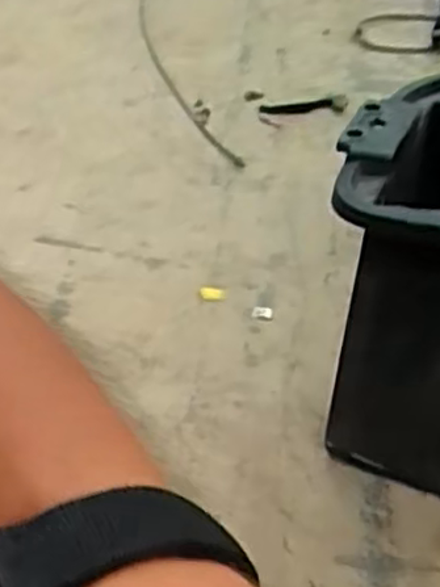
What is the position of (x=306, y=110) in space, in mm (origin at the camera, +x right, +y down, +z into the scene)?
(123, -261, 1236)

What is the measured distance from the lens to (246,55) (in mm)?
1337

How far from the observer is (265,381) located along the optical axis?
846 mm

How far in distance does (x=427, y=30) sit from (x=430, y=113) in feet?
2.635

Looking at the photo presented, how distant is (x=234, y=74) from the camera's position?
1302 mm

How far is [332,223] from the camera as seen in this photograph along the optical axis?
102.8 centimetres

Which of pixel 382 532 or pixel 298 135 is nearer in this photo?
pixel 382 532

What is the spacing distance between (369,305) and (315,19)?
921 mm

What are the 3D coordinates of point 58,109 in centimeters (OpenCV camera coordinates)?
(-24.0, -26.8, 122.5)

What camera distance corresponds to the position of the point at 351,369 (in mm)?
674

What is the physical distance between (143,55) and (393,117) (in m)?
0.767

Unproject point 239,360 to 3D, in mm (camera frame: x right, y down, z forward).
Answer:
(21, 73, 870)

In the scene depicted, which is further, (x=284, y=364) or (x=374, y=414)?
(x=284, y=364)

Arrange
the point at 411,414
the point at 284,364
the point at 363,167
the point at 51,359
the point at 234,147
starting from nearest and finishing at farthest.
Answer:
the point at 51,359
the point at 363,167
the point at 411,414
the point at 284,364
the point at 234,147

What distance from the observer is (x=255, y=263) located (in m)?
1.000

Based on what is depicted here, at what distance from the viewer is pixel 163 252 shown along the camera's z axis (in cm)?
102.2

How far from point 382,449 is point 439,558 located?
10.4cm

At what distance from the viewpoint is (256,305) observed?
3.052ft

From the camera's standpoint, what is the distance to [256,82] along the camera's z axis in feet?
4.209

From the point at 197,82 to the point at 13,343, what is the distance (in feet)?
3.528

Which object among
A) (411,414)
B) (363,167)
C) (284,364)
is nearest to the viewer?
(363,167)

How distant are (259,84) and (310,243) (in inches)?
14.83

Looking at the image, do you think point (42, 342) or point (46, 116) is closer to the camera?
point (42, 342)
